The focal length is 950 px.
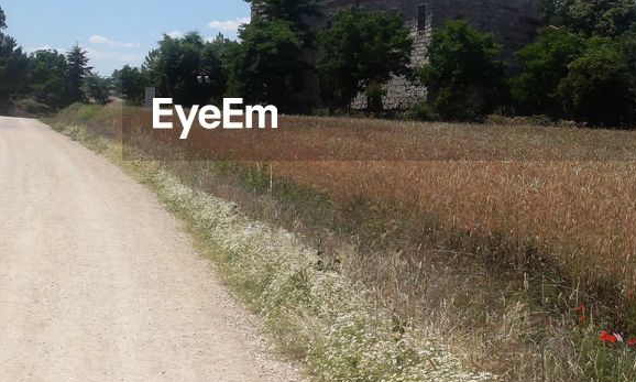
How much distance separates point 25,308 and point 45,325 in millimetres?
713

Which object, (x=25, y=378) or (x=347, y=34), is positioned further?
(x=347, y=34)

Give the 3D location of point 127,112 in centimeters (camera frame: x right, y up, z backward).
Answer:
(-884, 364, -4384)

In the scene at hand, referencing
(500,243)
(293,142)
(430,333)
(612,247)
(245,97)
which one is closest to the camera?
(430,333)

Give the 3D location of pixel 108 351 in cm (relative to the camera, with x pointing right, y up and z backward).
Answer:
(-165, -126, -763)

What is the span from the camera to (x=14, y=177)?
21.8 metres

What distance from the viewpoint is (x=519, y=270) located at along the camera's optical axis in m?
8.90

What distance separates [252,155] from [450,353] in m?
15.5

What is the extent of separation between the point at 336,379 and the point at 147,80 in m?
71.6

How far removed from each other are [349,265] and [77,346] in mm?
2709

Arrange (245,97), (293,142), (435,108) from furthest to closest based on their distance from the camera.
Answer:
(245,97) → (435,108) → (293,142)

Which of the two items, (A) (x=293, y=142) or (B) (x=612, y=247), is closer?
(B) (x=612, y=247)

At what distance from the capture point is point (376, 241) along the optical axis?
10.8 meters

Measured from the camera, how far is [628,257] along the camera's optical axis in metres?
7.72

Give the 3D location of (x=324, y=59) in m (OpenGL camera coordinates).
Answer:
(0.41, 8.88, -63.61)

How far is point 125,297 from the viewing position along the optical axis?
9.76 metres

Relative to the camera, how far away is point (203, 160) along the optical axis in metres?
22.8

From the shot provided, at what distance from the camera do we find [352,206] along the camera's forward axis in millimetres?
13330

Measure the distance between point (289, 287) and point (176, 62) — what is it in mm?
67152

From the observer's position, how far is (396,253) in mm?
9517

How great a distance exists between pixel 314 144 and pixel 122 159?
27.7ft

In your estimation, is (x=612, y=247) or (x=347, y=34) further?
(x=347, y=34)

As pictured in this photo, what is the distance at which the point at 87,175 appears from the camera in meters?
23.6
